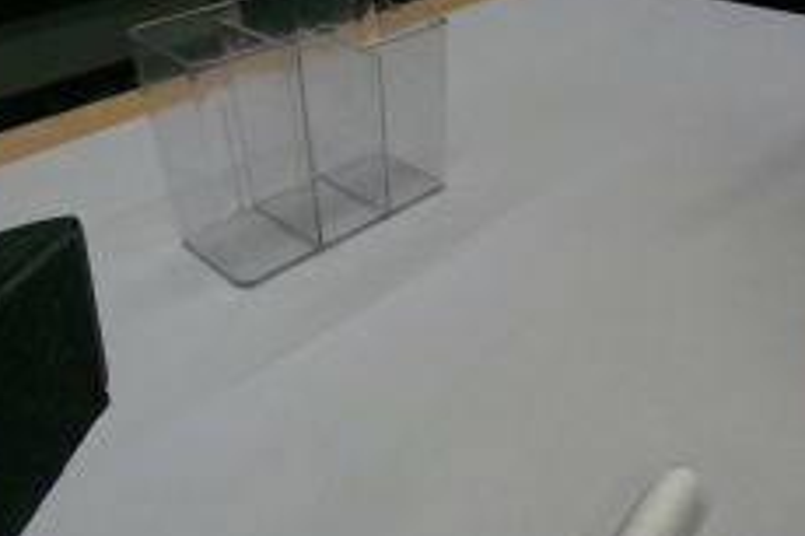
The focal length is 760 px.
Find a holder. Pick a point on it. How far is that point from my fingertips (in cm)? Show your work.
Where the fingertips would meet: pixel (477, 294), depth ≈ 11.2 cm
Holder: pixel (288, 75), depth ≈ 30.0 cm
Forward = object depth − fingertip depth = 30.0 − 11.2 = 18.8 cm
Right of the fingertips ≈ -5.8 cm
Down from the fingertips ≈ -8.3 cm
Straight-line distance = √(forward² + right² + down²) = √(18.8² + (-5.8)² + (-8.3)²) = 21.4 cm
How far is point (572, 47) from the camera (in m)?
0.564
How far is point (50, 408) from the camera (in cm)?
7.9
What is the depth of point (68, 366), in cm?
8.2
